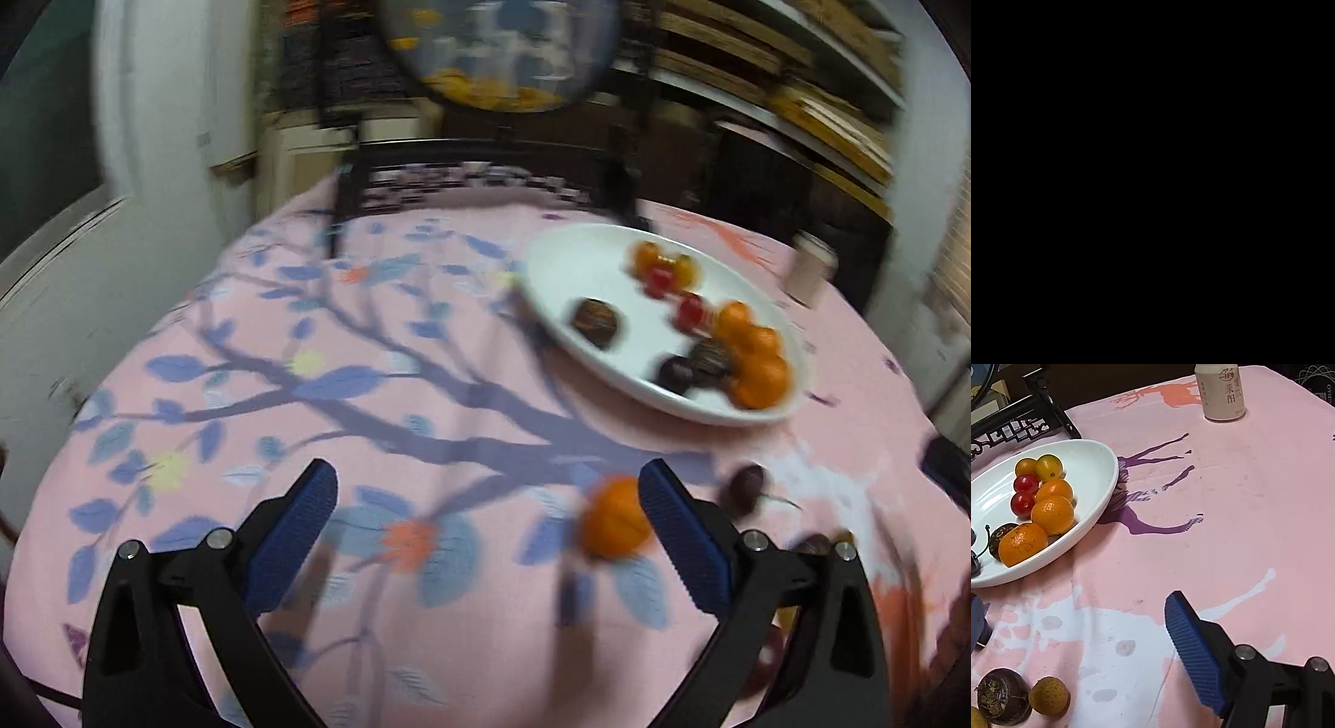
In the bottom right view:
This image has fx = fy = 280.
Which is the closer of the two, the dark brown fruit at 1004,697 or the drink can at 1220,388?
The dark brown fruit.
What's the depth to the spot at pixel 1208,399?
35 centimetres.
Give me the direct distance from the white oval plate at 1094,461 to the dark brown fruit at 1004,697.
28 centimetres.
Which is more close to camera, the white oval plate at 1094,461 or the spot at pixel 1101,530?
The spot at pixel 1101,530.
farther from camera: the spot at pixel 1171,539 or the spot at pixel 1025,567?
The spot at pixel 1171,539.
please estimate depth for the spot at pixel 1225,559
22 centimetres.
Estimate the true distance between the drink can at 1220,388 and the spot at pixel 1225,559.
25 centimetres.
